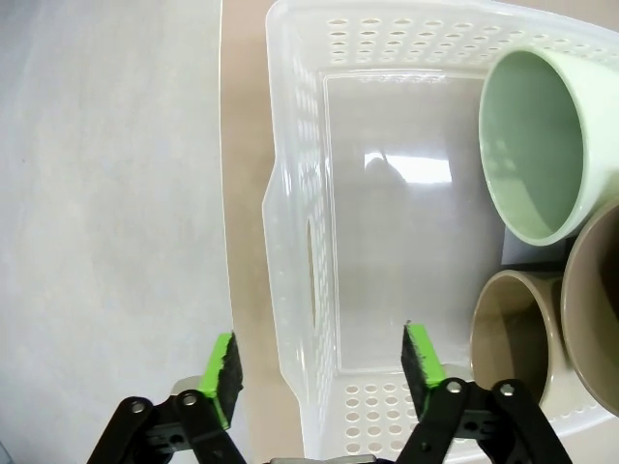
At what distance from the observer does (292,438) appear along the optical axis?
244mm

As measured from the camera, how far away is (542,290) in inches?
5.27

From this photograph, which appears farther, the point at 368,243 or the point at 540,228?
the point at 368,243

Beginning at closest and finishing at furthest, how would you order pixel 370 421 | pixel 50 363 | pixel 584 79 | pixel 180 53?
pixel 584 79, pixel 370 421, pixel 180 53, pixel 50 363

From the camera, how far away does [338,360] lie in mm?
218

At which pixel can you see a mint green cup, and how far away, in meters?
(532, 144), 0.151 meters

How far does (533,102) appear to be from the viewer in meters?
0.139

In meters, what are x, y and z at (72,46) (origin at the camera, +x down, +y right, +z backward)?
(-0.690, -0.861, -0.926)

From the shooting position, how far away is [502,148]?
159 mm

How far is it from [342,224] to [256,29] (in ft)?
0.391

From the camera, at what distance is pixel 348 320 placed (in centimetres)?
20.9

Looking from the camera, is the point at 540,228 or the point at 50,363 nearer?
the point at 540,228

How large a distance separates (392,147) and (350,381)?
147 mm

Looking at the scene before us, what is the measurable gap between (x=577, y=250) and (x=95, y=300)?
55.72 inches

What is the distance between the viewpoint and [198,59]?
91.8cm

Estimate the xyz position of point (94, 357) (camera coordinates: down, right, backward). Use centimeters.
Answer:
(50.9, -90.8, -122.7)

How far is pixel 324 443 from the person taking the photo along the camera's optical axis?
0.169 m

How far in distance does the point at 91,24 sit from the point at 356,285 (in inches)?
51.83
